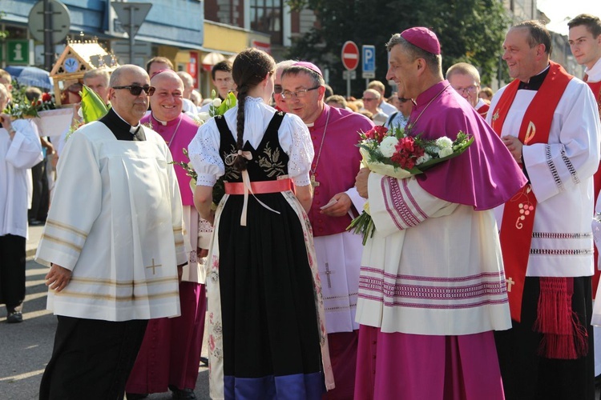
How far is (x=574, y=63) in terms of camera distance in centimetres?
871

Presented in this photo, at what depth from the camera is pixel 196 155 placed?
210 inches

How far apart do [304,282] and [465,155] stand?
1335 millimetres

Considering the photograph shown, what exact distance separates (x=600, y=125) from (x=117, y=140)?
2867mm

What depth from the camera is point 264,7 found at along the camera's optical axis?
54.6m

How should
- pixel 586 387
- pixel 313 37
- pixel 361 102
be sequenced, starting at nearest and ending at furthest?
pixel 586 387
pixel 361 102
pixel 313 37

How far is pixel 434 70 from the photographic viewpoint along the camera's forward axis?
4.97m

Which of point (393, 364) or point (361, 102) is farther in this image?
point (361, 102)

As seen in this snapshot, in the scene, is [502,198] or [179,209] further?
[179,209]

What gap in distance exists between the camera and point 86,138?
5371mm

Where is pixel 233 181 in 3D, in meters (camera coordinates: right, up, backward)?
(-0.38, 0.11, -5.46)

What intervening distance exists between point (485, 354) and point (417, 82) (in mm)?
1433

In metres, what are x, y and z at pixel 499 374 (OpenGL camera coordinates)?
(1.01, -0.88, -4.84)

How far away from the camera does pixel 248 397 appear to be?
17.8 feet

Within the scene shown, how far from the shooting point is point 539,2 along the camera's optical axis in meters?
6.39

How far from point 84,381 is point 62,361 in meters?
0.17

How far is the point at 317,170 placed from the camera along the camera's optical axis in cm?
639

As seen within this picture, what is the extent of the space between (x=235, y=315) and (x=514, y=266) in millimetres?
1635

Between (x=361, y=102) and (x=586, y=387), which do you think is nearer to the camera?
(x=586, y=387)

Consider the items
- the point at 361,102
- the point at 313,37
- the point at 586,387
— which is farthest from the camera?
the point at 313,37

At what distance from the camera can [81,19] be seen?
26.1 meters

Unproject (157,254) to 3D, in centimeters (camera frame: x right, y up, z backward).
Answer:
(-84, -32, -561)

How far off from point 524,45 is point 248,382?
2.53 m
